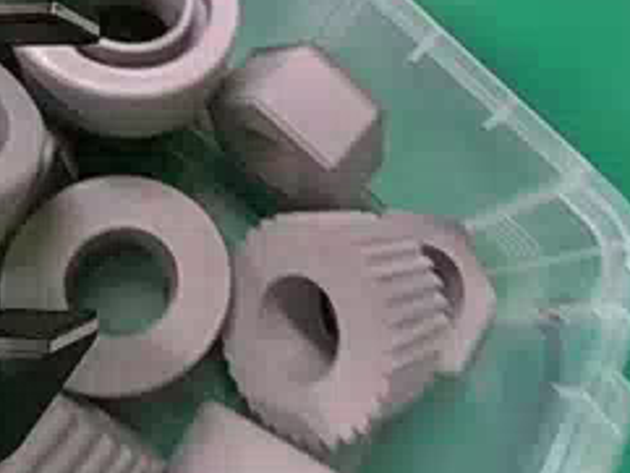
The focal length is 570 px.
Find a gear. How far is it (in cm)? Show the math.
Position in the image: (346, 270)
Edges: (337, 215), (337, 445)
Apparent span = 445 - 215 = 230 px
Real span ≈ 10.0 cm
Depth = focal length * real span / apparent span = 570 * 10.0 / 230 = 24.8 cm
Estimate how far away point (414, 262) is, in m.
0.262
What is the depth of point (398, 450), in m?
0.306
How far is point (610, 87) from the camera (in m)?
0.499
